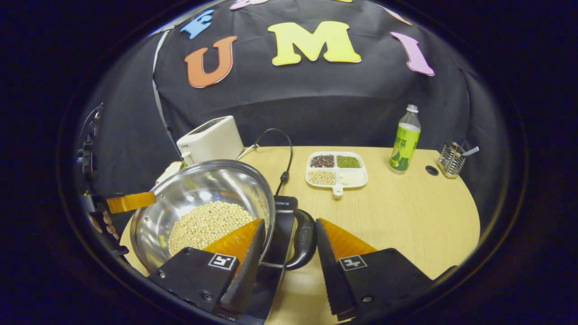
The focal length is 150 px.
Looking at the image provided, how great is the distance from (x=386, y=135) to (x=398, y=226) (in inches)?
19.34

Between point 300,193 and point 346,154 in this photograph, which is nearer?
point 300,193

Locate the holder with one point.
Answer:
(451, 158)

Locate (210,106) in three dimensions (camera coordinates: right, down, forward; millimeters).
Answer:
(-385, -326, 568)

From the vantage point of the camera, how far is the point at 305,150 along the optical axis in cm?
49.7

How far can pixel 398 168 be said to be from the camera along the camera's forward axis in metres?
0.323

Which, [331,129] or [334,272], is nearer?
[334,272]

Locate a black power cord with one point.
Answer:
(285, 178)

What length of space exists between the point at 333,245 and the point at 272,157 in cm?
42.1

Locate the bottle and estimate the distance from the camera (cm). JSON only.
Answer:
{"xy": [404, 141], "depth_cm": 27.5}

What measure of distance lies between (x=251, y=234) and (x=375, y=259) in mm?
100

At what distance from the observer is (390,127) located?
50.8 centimetres

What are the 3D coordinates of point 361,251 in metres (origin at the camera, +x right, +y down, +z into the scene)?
(0.050, 0.067, 0.076)

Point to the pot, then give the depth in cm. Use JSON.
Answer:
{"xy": [198, 194], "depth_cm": 24.2}

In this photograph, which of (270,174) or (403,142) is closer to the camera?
(403,142)

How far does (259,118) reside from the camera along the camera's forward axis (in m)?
0.599

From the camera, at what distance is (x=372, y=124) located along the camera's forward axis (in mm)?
524

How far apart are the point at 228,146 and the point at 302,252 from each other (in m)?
0.436

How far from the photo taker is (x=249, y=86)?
1.698 ft

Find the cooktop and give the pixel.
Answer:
[281, 216]

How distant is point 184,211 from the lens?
8.60 inches

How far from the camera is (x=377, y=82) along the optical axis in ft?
1.341
